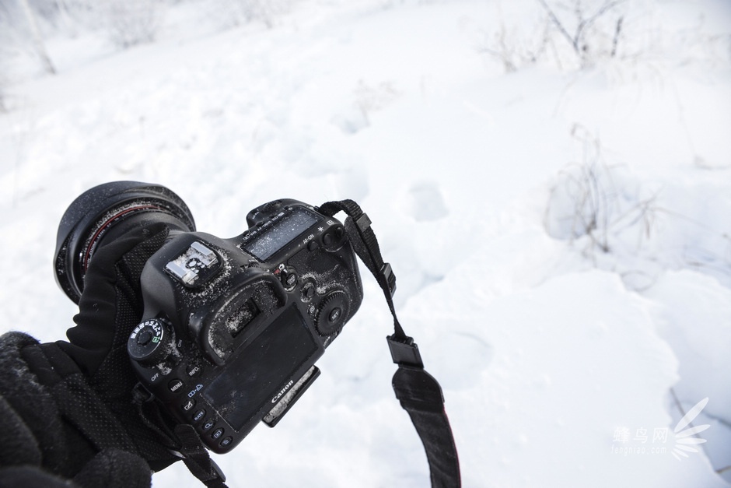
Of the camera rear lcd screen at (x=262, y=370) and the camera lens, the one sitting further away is the camera lens.
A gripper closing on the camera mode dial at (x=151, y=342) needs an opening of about 1 inch.
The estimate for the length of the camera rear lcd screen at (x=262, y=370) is 3 inches.
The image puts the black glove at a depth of 11 inches.
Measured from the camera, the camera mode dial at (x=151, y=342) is 10 inches away.
